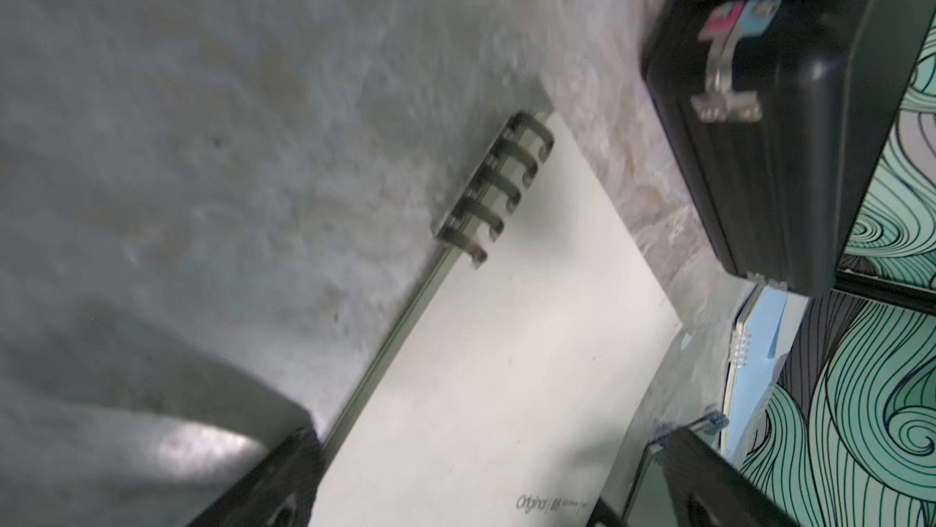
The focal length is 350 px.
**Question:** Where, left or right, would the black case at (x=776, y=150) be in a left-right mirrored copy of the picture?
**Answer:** Left

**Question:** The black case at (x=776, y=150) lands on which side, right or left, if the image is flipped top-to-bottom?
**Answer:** Right

